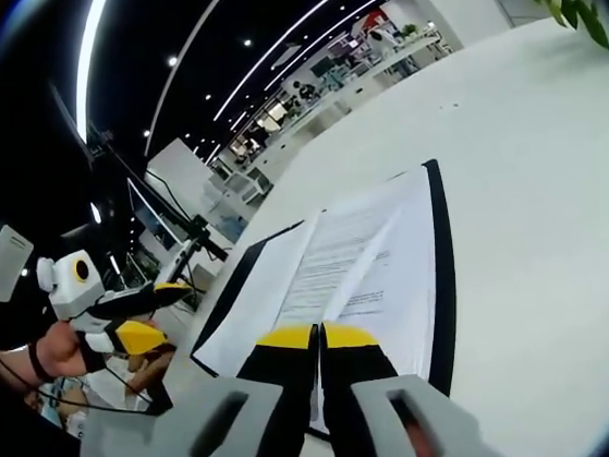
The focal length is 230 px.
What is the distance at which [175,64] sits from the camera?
2114 millimetres

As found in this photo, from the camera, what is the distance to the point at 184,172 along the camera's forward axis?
4.17m

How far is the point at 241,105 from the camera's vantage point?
202.22 inches

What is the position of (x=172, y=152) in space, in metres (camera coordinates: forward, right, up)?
(4.186, -2.851, 1.620)

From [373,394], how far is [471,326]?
0.11 meters

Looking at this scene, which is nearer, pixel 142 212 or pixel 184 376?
pixel 184 376

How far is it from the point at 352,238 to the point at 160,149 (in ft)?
18.01

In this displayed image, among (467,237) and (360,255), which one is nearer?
(467,237)

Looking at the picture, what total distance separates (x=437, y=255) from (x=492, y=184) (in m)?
0.10

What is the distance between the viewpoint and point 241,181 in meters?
3.29

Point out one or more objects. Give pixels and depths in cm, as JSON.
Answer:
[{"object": "printed page", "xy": [364, 253], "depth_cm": 23.7}]

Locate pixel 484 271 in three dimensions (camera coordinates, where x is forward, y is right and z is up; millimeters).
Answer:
(129, 131, -32)

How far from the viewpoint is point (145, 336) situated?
0.478 ft

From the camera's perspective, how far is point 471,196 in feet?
0.59

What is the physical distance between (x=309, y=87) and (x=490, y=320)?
6.00 m

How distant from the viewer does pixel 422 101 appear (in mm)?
433

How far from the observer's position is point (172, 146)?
4227 millimetres

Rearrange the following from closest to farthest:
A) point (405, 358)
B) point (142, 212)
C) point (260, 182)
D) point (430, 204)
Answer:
point (405, 358) → point (430, 204) → point (142, 212) → point (260, 182)
